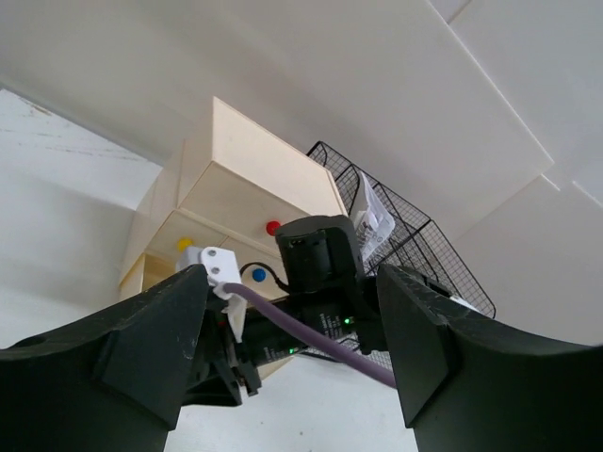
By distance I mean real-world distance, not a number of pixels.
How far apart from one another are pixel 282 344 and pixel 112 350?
26.8 cm

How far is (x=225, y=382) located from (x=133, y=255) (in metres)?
0.244

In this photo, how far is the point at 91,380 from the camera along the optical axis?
7.0 cm

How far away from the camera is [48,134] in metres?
0.593

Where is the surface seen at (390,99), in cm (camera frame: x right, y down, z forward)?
(18.1, -27.7, 77.0)

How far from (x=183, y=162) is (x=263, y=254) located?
0.159 meters

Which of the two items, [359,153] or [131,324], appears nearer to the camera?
[131,324]

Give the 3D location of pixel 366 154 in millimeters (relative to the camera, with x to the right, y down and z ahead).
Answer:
(145, -176, 850)

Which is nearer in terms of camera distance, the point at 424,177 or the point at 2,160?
the point at 2,160

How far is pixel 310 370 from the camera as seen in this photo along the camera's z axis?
2.086ft

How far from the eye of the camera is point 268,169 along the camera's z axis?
466mm

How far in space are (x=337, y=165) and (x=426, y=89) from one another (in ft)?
0.794

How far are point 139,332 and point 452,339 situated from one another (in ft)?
0.238

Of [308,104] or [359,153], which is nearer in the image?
[308,104]

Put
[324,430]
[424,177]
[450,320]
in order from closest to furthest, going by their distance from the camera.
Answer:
[450,320], [324,430], [424,177]

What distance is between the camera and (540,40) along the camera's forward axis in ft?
2.453

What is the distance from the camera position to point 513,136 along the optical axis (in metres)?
0.890

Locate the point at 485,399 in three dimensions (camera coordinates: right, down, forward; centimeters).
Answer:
(3.1, 2.9, 6.2)

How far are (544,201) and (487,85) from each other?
37.5 centimetres

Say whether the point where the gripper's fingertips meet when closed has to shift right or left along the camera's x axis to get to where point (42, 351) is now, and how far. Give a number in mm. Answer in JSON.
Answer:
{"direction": "left", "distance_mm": 40}

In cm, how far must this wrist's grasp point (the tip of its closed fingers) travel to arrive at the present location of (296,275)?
18.3

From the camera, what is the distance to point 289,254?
325mm

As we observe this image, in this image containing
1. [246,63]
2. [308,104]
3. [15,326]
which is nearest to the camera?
[15,326]

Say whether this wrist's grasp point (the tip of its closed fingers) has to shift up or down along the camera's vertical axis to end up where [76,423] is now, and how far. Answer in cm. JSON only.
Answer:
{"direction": "down", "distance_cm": 1.9}

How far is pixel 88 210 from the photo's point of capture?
21.42 inches

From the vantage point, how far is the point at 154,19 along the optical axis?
23.52 inches

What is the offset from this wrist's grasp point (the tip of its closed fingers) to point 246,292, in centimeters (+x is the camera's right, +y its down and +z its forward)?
(-3.7, 2.9, 12.6)
